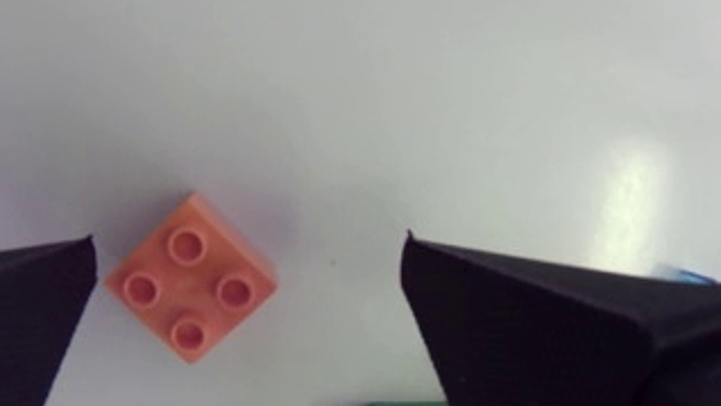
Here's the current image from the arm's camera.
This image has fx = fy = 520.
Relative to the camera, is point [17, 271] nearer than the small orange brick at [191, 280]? Yes.
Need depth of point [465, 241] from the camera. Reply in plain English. Point [465, 241] sits about 15.3 cm away.
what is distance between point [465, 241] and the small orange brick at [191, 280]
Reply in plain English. Around 8.0 cm.
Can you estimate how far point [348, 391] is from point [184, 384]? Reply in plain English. Close to 4.9 cm.
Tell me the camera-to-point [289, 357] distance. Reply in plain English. It's roughly 14.7 cm from the lens.
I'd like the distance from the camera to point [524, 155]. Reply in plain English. About 15.4 cm.
